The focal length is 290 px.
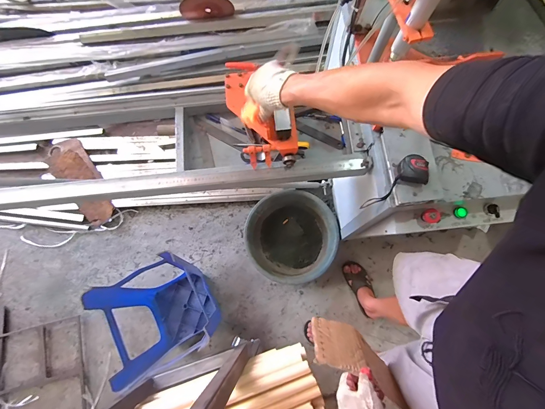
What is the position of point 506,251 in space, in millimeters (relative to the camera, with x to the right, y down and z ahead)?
(232, 47, 288)

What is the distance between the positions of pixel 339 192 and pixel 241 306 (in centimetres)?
68.0

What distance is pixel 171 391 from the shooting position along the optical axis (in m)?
0.855

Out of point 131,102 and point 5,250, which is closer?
point 131,102

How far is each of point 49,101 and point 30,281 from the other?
887mm

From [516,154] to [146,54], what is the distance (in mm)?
1624

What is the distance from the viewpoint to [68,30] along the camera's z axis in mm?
1442

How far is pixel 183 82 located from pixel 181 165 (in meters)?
0.904

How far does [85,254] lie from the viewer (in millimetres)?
1381

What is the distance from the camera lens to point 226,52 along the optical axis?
1441mm

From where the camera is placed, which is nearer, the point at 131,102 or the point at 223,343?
the point at 131,102

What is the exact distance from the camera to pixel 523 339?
0.846 feet

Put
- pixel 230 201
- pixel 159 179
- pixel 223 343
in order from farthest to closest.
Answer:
pixel 230 201, pixel 223 343, pixel 159 179

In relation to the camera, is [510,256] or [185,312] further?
[185,312]

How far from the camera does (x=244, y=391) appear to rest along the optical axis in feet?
2.312

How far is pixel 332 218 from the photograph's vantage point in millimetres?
1261

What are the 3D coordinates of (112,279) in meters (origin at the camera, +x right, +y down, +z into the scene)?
(-0.745, 0.350, 1.354)

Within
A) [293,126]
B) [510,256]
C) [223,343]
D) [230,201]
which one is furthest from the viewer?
[230,201]

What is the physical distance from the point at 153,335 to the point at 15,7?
71.00 inches

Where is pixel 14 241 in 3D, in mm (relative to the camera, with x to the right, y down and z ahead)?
(-1233, 178, 1390)

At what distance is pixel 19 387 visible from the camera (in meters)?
1.250

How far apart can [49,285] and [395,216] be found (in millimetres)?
1528

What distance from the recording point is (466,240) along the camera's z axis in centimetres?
132.1
